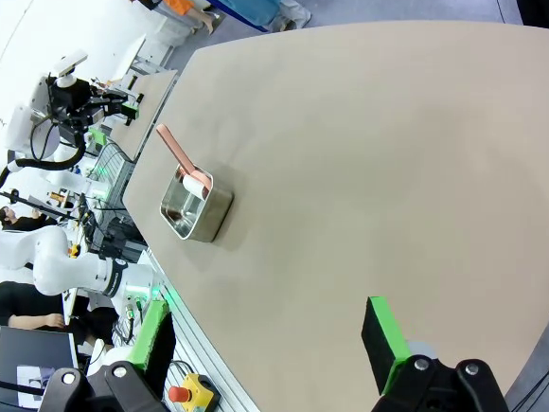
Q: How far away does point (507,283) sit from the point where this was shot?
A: I'd estimate 26.1 centimetres.
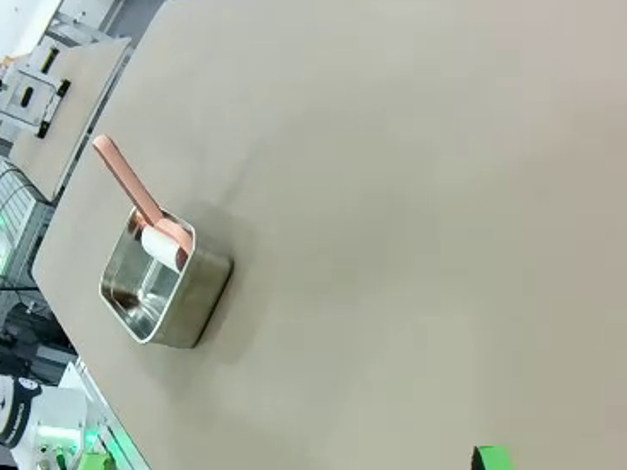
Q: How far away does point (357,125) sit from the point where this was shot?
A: I'd estimate 56.8 centimetres.
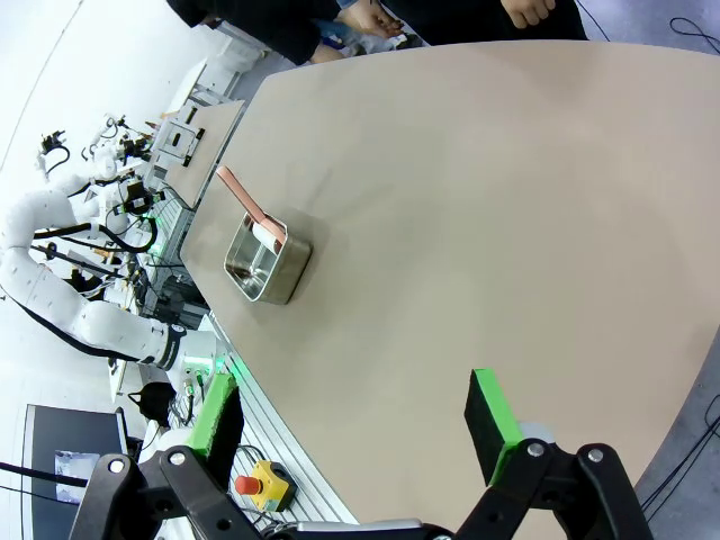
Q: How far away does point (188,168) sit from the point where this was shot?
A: I'd estimate 230.4 centimetres.
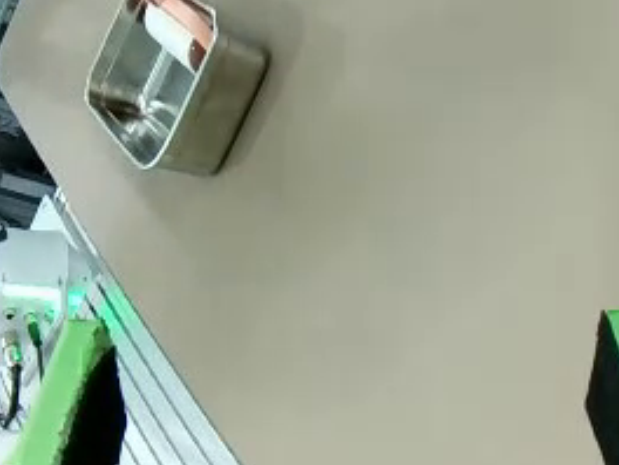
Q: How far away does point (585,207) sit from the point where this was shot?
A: I'd estimate 38.9 centimetres.
